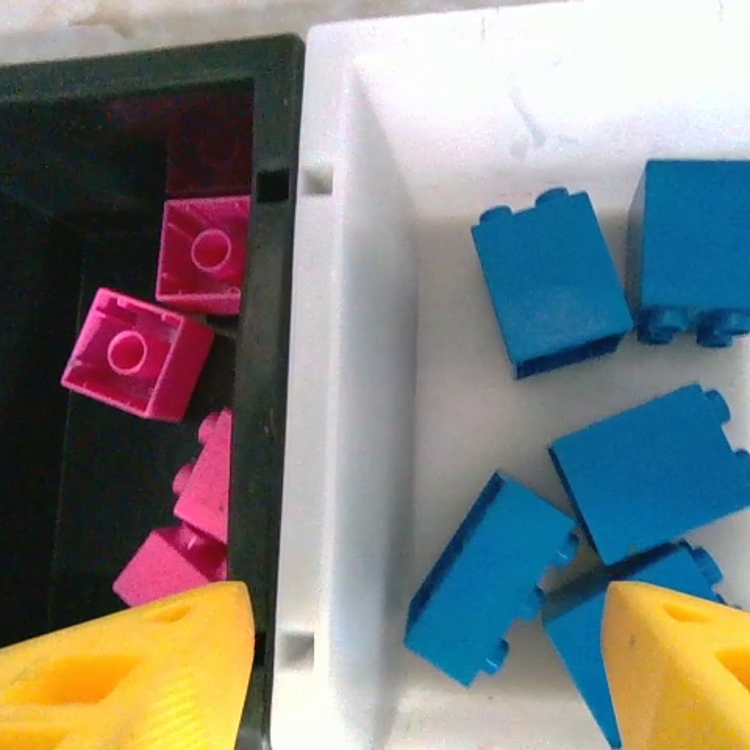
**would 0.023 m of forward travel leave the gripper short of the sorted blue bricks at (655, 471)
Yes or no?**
yes

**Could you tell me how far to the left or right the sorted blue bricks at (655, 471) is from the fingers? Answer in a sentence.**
Relative to the jaws, the side-to-side position of the sorted blue bricks at (655, 471) is 55 mm to the right.

